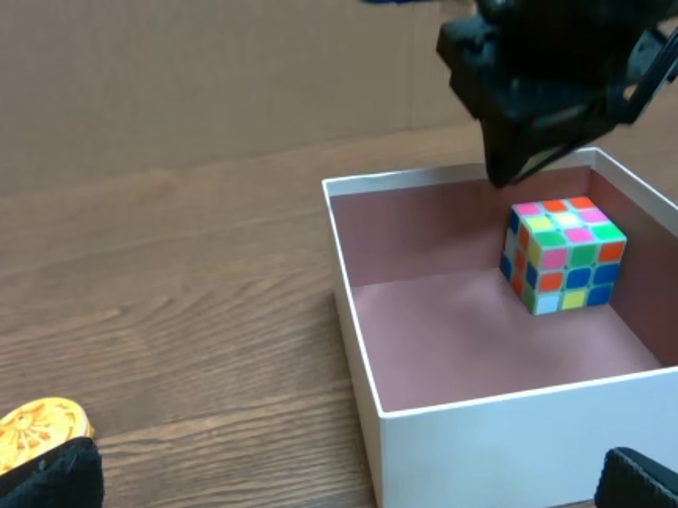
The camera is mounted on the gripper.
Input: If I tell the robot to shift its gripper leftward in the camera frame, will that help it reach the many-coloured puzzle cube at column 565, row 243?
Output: no
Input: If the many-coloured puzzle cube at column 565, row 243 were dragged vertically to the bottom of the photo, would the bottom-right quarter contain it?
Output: yes
